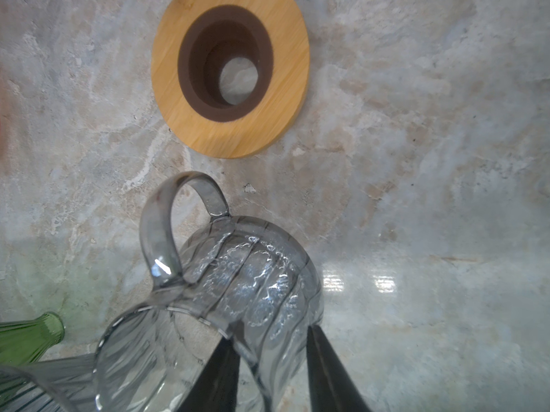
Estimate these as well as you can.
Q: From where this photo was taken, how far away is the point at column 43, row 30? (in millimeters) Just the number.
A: 192
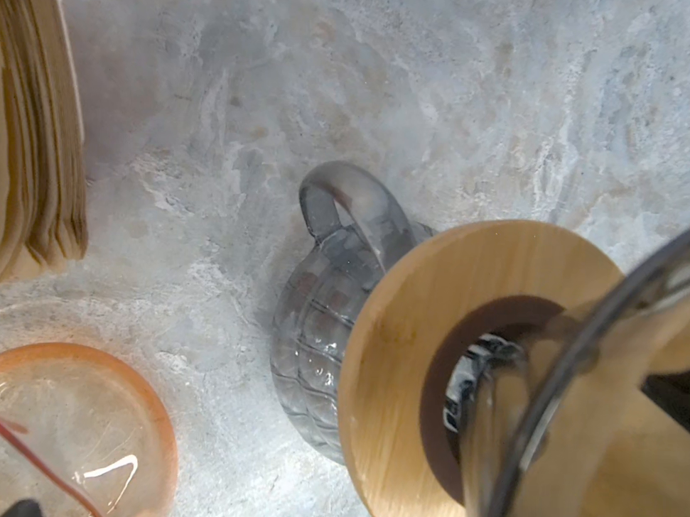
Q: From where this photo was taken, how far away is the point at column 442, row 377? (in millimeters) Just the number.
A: 137
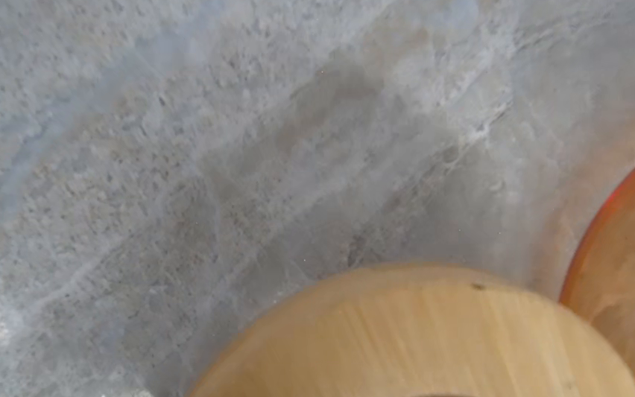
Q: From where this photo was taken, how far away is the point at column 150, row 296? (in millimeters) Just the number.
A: 119
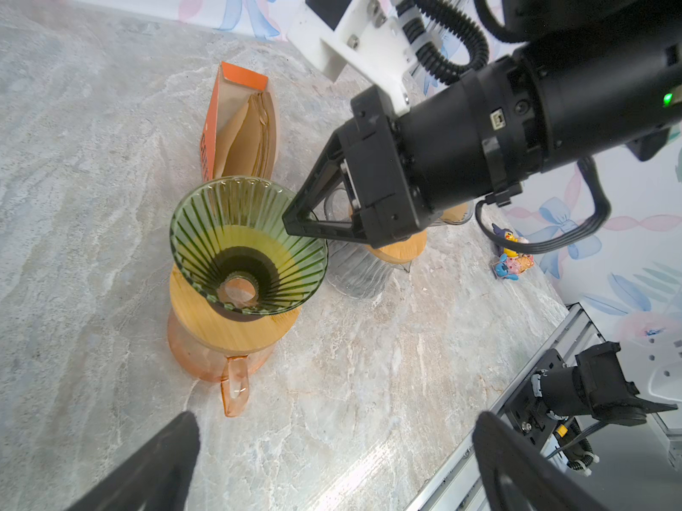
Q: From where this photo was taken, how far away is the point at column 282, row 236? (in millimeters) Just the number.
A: 225
